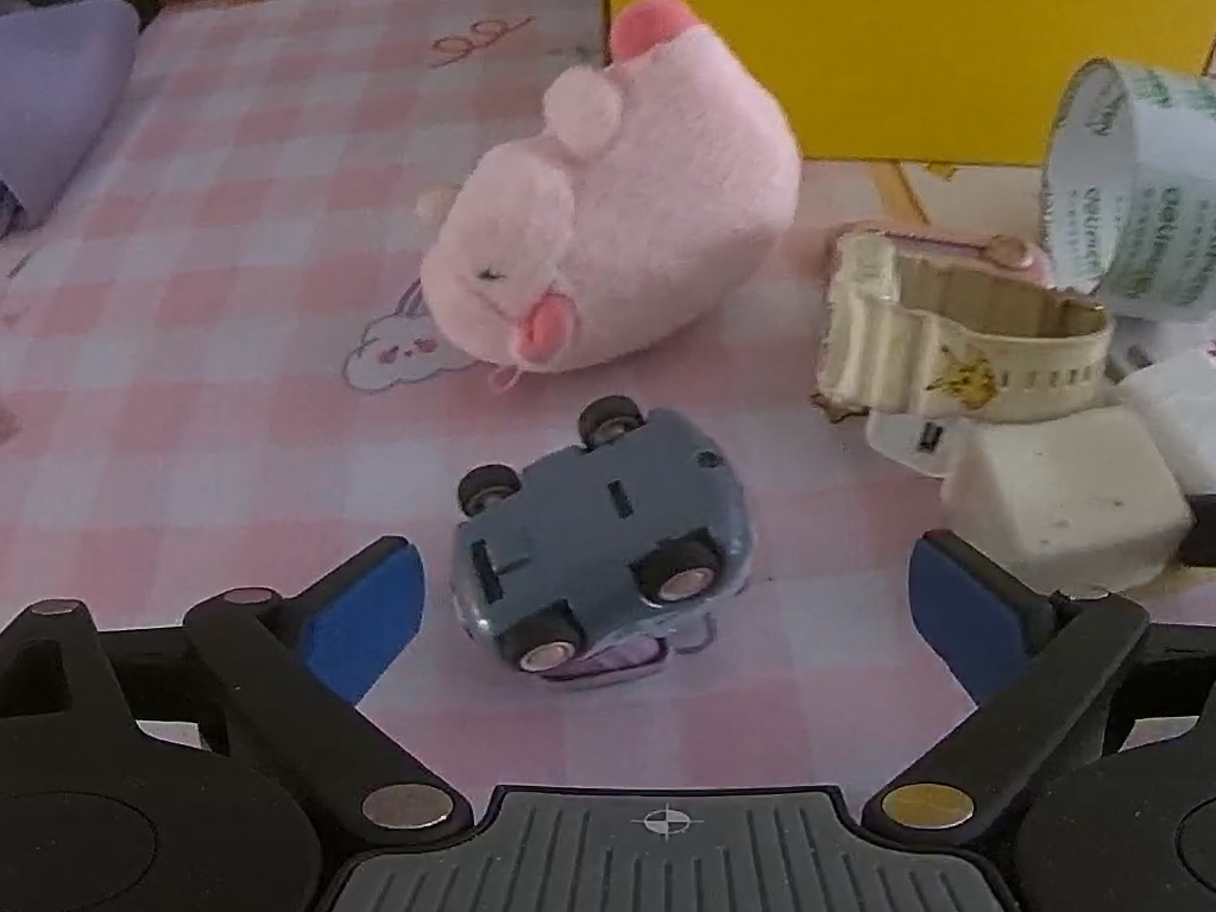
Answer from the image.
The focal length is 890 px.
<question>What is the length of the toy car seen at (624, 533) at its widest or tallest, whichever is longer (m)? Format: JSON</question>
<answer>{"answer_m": 0.060}</answer>
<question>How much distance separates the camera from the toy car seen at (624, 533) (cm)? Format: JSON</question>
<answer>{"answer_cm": 16.2}</answer>
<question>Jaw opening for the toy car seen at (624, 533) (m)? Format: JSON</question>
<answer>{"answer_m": 0.041}</answer>
